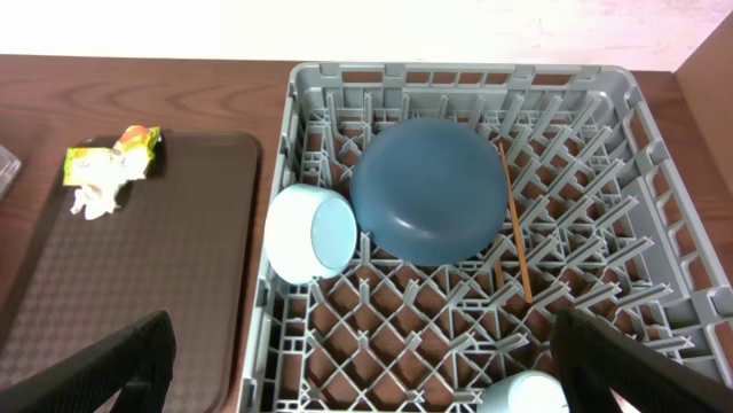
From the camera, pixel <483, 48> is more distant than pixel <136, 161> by 96mm.
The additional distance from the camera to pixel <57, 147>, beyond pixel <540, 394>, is 275mm.
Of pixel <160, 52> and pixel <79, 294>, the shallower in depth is pixel <79, 294>.
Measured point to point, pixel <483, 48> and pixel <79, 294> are 717mm apart.
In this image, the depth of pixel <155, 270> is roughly 496mm.
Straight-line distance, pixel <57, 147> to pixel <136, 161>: 171mm.
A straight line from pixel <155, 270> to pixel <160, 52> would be 422mm long.
